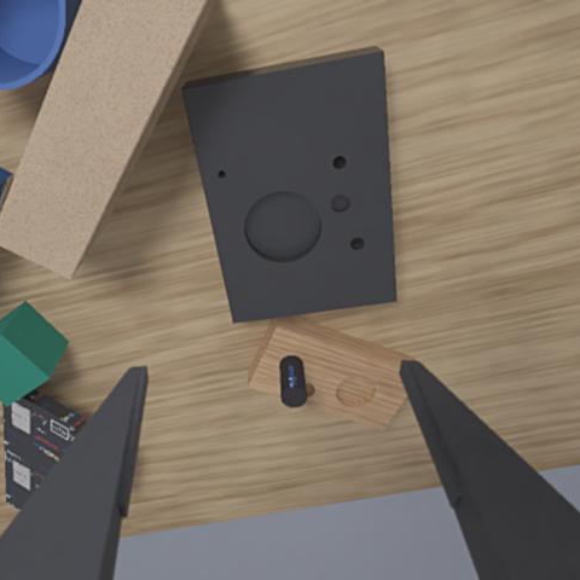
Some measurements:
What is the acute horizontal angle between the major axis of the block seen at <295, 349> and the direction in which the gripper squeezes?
21°
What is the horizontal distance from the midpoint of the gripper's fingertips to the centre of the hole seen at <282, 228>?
69 millimeters
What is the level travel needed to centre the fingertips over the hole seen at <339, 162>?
51 millimeters
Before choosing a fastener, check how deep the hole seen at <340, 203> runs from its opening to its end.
6 millimeters
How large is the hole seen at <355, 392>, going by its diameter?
31 millimeters
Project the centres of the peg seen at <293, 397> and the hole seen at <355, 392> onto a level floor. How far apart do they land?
57 millimeters
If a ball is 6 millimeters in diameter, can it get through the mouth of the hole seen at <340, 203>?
Yep
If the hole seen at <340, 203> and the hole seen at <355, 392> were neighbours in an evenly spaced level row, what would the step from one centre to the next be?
160 millimeters
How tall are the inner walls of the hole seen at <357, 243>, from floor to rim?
9 millimeters
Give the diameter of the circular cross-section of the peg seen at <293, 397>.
19 millimeters
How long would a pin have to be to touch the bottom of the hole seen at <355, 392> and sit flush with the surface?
7 millimeters
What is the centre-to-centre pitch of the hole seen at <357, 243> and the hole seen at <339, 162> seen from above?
57 millimeters
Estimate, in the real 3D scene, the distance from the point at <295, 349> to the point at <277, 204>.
115 millimeters
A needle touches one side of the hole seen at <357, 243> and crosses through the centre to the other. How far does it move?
9 millimeters
